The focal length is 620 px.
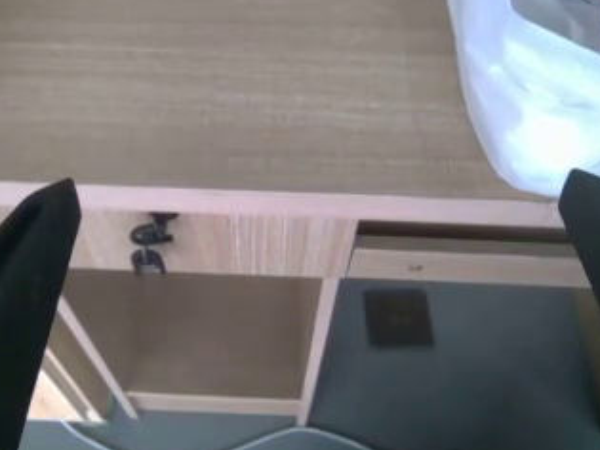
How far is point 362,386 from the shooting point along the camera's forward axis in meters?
1.01

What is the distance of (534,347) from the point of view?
3.521 feet

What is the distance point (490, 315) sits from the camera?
1100mm

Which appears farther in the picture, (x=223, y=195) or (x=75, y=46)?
(x=75, y=46)

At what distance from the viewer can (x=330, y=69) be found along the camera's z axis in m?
0.45

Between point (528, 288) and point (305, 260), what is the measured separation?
767 millimetres

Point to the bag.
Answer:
[564, 40]

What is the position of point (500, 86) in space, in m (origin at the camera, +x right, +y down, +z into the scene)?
(0.109, -0.076, 0.356)

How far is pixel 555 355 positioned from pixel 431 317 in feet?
0.68

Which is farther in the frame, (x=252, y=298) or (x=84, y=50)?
(x=252, y=298)

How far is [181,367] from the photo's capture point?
87.9cm

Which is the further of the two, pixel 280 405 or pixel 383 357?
pixel 383 357

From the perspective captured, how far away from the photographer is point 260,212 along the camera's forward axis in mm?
400

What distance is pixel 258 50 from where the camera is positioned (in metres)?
0.45

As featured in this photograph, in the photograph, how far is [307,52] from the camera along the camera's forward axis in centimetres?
45.6

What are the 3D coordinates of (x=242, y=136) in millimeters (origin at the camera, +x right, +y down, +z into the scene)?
(-39, -57, 409)

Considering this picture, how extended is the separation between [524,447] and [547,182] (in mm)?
739

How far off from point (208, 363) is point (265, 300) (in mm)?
128
